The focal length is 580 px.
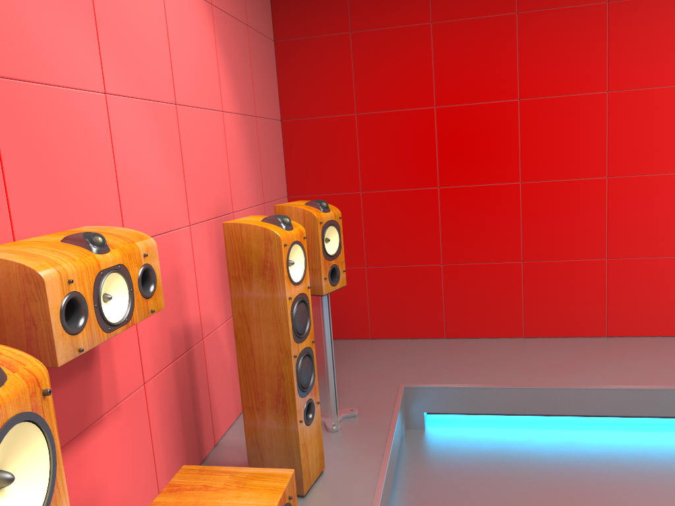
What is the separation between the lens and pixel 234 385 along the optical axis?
288 cm

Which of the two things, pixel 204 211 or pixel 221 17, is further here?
pixel 221 17

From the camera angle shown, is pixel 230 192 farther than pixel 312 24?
No

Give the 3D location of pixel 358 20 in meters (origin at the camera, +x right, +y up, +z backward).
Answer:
(0.13, 1.44, -3.63)

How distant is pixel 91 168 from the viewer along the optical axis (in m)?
1.81

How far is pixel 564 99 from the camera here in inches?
137

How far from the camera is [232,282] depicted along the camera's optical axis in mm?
2115

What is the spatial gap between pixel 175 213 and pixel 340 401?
1.32 metres

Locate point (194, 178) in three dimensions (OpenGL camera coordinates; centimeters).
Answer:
(-62, 32, -253)

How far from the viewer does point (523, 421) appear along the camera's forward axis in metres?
3.18

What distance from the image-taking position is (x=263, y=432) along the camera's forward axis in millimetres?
2185

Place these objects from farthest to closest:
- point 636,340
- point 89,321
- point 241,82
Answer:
point 636,340 → point 241,82 → point 89,321

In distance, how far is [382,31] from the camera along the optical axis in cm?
361

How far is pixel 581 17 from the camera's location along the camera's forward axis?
3.39 meters

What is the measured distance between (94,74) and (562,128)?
2701mm

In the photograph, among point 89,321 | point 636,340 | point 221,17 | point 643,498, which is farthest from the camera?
point 636,340

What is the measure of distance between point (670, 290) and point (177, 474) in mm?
3126

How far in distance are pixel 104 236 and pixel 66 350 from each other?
387mm

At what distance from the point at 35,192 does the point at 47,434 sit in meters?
0.96

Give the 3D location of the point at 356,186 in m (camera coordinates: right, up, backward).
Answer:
(0.12, 0.43, -3.81)

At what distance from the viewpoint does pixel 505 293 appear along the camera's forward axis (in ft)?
12.3

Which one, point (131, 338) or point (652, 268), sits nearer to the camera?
point (131, 338)

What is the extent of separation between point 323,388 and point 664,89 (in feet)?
8.48
